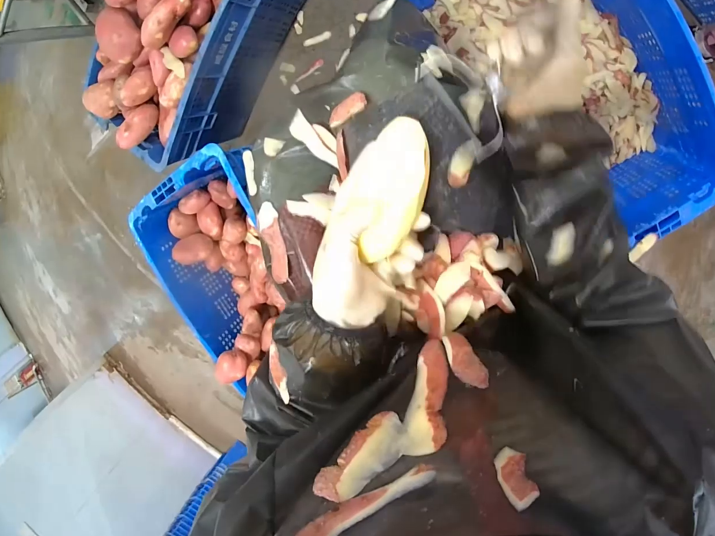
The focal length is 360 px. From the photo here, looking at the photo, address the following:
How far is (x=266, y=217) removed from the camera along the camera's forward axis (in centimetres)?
40.5

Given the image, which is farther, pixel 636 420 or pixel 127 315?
pixel 127 315

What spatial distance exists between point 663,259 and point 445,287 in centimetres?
72.7

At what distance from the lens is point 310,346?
0.924 feet

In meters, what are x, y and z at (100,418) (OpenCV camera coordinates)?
(-1.563, 0.946, 1.577)

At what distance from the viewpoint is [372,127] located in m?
0.31

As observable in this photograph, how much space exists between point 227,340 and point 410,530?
79.1 cm

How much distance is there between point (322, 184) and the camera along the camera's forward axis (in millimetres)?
388

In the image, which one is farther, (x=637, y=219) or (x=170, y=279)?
(x=170, y=279)

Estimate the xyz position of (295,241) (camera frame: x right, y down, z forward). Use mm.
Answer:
(-72, -29, 406)

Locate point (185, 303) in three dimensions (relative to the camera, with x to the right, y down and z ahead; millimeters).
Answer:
(-429, 95, 810)

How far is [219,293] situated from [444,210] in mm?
754

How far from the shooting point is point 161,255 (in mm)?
783

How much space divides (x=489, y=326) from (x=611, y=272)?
128mm

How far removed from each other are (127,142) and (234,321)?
20.69 inches

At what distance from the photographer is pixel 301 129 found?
37.7 centimetres

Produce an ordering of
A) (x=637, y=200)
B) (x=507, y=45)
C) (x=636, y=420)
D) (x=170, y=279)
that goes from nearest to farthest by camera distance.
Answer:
1. (x=636, y=420)
2. (x=507, y=45)
3. (x=637, y=200)
4. (x=170, y=279)

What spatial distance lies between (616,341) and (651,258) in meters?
0.70

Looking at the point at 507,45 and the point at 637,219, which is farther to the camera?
the point at 637,219

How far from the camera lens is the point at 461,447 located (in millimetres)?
207

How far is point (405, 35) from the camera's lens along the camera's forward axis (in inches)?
12.00

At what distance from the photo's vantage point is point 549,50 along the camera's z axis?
0.21 m

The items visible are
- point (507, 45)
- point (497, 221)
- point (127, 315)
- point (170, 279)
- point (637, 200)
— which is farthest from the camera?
point (127, 315)
